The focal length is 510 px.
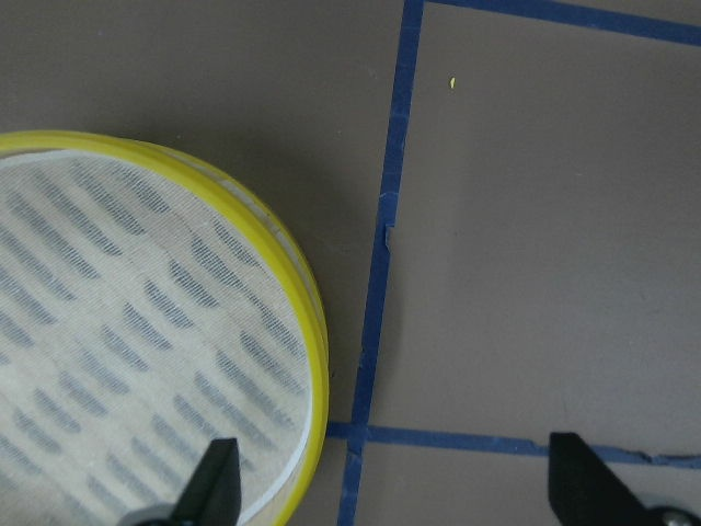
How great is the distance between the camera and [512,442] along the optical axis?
29.7 centimetres

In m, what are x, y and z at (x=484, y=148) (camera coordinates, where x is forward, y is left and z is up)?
(0.268, -0.069, 0.060)

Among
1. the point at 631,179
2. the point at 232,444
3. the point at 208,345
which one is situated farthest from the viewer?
the point at 631,179

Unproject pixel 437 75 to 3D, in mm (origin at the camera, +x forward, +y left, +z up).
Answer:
(261, -43, 96)

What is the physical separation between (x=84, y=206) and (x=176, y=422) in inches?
4.49

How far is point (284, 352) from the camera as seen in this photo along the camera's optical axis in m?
0.251

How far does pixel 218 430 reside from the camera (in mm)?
258

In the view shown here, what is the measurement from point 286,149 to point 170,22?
8.3 cm

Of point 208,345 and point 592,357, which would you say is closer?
point 208,345

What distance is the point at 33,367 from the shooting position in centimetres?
24.8

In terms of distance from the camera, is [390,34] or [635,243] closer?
[390,34]

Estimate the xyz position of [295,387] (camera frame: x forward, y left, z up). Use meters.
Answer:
(0.254, 0.029, -0.062)

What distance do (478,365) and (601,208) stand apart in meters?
0.109

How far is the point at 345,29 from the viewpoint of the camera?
0.836 feet

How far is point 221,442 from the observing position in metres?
0.141

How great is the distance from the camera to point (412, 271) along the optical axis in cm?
27.7

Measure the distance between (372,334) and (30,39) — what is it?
0.228 metres

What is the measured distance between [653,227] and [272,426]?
23.1 centimetres

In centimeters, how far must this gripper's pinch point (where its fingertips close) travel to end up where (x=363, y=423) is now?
13.4

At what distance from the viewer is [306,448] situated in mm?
234

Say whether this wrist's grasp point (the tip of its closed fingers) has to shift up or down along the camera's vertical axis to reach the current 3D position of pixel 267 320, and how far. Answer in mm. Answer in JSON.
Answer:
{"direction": "up", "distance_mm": 29}

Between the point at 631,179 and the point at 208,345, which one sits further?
the point at 631,179

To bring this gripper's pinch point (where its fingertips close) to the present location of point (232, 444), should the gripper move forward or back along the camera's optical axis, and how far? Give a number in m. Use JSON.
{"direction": "back", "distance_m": 0.018}

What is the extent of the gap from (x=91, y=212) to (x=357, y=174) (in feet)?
0.425

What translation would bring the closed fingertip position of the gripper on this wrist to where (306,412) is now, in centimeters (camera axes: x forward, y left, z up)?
(9.4, 3.5, -1.7)

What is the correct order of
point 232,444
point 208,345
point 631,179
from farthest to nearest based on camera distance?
point 631,179 > point 208,345 > point 232,444

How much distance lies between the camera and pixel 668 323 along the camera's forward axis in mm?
289
